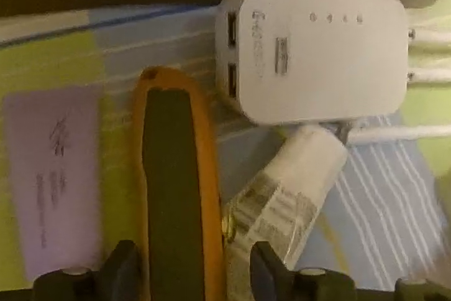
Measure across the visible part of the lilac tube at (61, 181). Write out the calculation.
Real size: about 3.8 cm
Opposite edges: (9, 186), (99, 179)
Size in pixels = sqrt((99 - 9)^2 + (186 - 179)^2) = 90 px
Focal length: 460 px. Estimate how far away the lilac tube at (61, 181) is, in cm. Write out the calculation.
Depth = focal length * real size / size in pixels = 460 * 3.8 / 90 = 19.4 cm
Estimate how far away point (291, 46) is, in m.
0.185
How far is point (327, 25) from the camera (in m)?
0.187
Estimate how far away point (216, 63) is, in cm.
20.6
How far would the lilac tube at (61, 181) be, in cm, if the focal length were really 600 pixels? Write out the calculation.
Depth = focal length * real size / size in pixels = 600 * 3.8 / 90 = 25.3 cm
